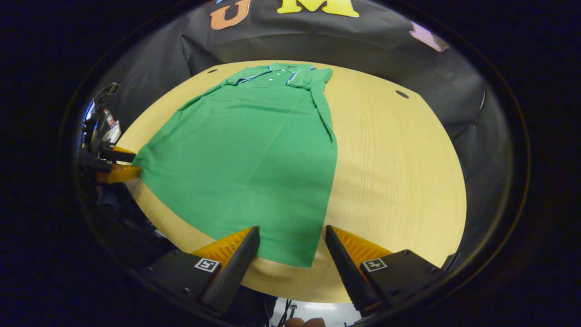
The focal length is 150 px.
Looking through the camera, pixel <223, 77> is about 0.405 meters away.
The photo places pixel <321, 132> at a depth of 0.211 meters.
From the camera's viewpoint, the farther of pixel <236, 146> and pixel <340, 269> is pixel <236, 146>.
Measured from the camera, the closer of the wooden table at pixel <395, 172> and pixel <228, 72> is the wooden table at pixel <395, 172>.
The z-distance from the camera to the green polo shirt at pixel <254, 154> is 0.189 meters.
